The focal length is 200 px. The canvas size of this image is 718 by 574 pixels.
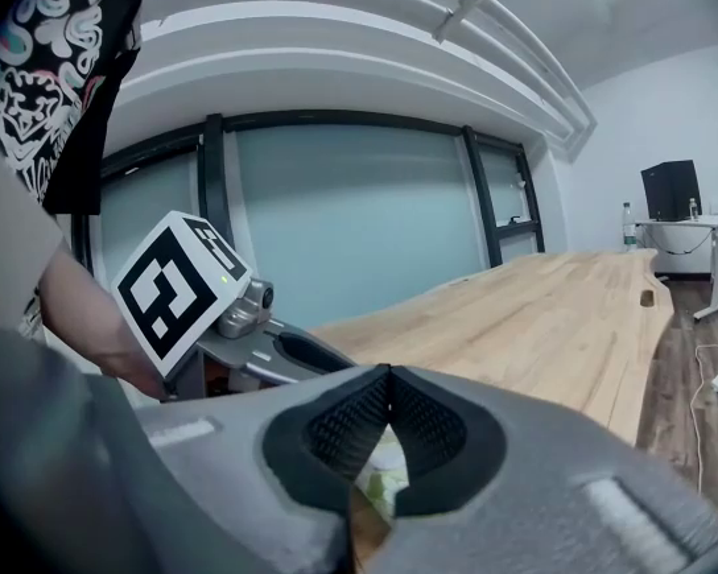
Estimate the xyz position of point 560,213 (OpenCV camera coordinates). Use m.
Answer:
(2.007, -0.708, 1.319)

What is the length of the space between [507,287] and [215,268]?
76.5 centimetres

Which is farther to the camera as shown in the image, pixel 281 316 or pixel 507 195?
pixel 507 195

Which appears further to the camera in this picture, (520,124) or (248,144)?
(520,124)

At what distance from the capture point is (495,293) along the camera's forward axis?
562 mm

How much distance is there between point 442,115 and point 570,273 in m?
1.295

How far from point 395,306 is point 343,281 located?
440mm

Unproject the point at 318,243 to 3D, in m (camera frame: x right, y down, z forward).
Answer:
(-0.216, -0.228, 1.037)

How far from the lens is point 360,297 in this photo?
113.6 cm

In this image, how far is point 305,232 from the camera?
1011 mm

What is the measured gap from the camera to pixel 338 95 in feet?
2.547

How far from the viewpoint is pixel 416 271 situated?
122.8 centimetres

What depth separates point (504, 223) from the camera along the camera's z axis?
1.502m

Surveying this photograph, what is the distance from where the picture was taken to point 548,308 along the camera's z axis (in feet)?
1.157

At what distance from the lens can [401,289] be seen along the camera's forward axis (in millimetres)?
1210

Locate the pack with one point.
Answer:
(384,479)

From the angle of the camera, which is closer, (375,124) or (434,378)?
(434,378)

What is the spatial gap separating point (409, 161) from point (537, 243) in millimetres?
1778
